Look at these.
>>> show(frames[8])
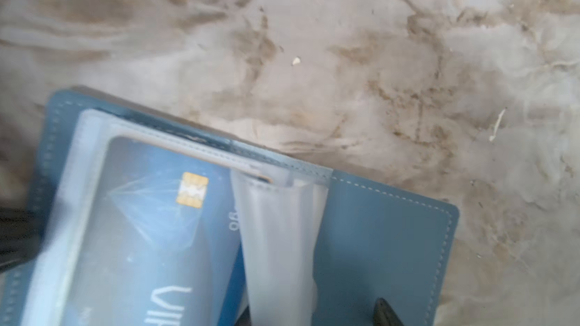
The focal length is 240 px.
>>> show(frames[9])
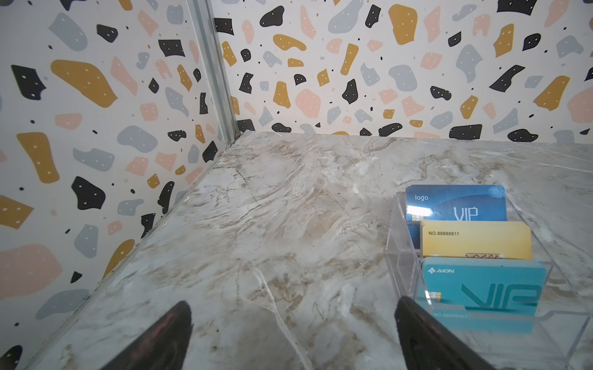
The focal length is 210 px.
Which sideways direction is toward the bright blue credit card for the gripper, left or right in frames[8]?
left
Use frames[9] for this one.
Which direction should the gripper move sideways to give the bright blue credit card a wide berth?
left
